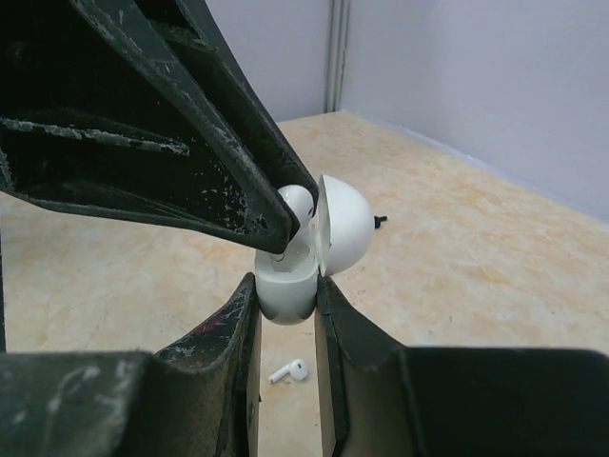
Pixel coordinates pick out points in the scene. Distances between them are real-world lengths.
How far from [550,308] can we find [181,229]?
16.95 inches

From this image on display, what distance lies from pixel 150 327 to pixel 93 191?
268 millimetres

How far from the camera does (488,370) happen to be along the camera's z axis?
3.3 centimetres

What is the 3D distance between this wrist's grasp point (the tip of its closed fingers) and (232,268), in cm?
28.1

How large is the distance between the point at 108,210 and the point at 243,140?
0.04 metres

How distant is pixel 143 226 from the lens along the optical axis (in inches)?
18.96

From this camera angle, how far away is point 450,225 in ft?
1.66

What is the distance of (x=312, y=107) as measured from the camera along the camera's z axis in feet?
3.08

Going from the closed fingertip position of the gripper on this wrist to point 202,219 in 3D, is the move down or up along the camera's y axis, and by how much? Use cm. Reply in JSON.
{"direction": "up", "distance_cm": 2.4}

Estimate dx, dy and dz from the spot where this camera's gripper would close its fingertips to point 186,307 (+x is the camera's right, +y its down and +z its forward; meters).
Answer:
(-0.113, 0.055, 0.220)

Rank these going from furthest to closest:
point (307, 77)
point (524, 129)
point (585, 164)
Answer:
point (307, 77) > point (524, 129) > point (585, 164)

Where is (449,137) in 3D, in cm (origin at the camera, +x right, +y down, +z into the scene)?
(28.1, -18.2, 71.9)

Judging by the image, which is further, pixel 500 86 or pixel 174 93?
pixel 500 86

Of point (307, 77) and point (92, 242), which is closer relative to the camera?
point (92, 242)

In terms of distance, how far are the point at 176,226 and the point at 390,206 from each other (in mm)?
463

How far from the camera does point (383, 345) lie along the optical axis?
80 millimetres

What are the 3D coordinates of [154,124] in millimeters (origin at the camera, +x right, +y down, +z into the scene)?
(-39, -28, 97)

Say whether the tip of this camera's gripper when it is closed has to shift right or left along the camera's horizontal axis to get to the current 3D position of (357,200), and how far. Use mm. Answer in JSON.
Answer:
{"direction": "right", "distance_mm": 21}

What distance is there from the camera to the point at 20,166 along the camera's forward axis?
0.10 m

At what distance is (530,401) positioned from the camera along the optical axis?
0.102ft

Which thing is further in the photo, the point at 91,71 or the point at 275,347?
the point at 275,347

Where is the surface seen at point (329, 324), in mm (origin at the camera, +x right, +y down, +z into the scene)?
(7, 25, 101)

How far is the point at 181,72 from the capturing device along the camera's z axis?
9.1 cm

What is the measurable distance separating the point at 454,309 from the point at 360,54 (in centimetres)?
67.8

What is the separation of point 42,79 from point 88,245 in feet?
1.31

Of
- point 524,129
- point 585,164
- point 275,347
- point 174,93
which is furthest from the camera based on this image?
point 524,129

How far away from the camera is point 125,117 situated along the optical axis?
0.10m
